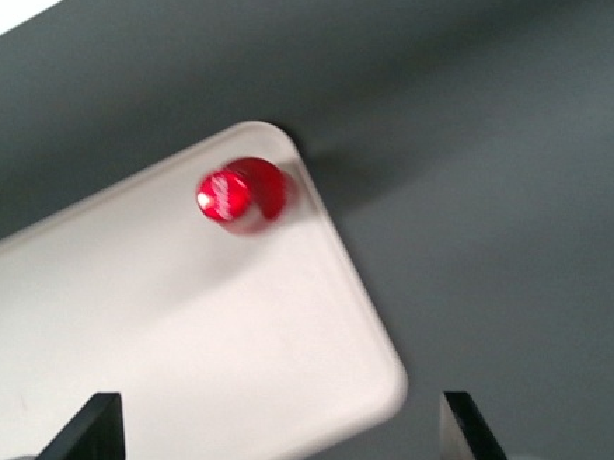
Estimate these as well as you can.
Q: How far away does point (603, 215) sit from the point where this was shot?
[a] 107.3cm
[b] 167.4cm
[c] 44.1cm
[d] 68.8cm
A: c
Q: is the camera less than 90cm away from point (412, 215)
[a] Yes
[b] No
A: a
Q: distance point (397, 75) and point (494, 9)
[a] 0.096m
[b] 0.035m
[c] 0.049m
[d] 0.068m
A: a
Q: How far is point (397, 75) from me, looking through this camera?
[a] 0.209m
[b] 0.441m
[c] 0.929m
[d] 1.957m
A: b
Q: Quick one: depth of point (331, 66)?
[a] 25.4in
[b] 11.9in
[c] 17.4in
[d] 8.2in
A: c
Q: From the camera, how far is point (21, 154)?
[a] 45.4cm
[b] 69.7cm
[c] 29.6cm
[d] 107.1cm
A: a
